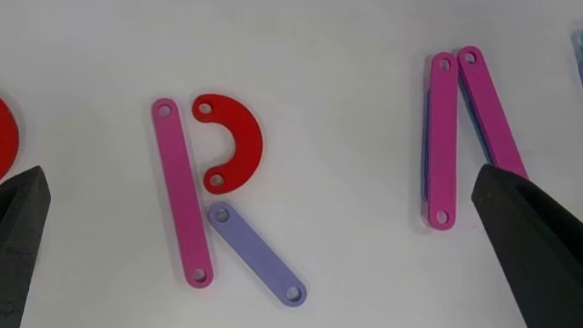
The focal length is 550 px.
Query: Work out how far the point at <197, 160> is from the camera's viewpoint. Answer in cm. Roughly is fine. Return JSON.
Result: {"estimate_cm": 37}
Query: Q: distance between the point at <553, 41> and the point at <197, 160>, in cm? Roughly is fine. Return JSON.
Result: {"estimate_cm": 30}
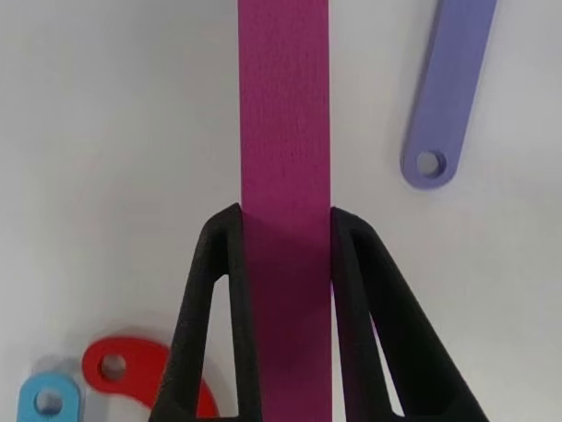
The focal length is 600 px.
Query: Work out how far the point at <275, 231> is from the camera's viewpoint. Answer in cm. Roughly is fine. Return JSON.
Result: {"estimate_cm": 12}
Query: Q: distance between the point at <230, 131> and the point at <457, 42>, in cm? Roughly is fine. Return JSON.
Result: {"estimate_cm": 8}
